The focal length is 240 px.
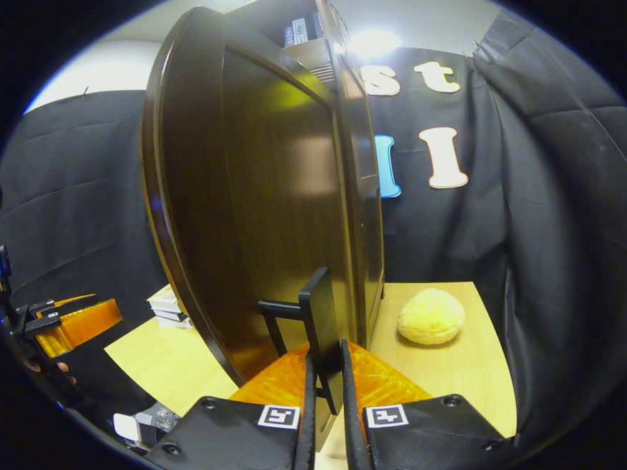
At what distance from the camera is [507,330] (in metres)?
0.336

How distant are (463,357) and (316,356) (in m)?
0.253

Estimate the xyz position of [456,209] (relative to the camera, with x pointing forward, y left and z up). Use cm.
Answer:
(47.0, -33.8, 7.4)

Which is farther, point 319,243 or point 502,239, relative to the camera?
point 502,239

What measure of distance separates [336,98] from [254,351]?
22.1 cm

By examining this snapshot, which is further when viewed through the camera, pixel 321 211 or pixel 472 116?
pixel 472 116

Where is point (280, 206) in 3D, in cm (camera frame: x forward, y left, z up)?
(12.3, 1.8, 1.7)

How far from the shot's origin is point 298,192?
137mm

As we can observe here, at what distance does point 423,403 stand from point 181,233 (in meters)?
0.112

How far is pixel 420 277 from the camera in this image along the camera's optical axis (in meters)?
0.541

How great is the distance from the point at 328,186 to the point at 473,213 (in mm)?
464

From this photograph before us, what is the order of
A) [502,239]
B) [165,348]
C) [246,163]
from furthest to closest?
[502,239] > [165,348] > [246,163]

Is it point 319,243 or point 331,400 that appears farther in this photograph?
point 319,243

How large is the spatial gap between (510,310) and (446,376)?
316 millimetres

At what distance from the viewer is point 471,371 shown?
0.610 feet

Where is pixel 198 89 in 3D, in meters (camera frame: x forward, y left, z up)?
(0.068, 0.048, 0.068)

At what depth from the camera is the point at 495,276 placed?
1.431 ft

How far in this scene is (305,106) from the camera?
137mm

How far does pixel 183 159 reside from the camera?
7.1 centimetres

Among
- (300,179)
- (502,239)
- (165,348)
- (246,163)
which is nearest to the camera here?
(246,163)

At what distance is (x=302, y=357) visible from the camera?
4.17 inches

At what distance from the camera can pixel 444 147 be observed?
45.1cm

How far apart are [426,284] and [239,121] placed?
47.0 cm
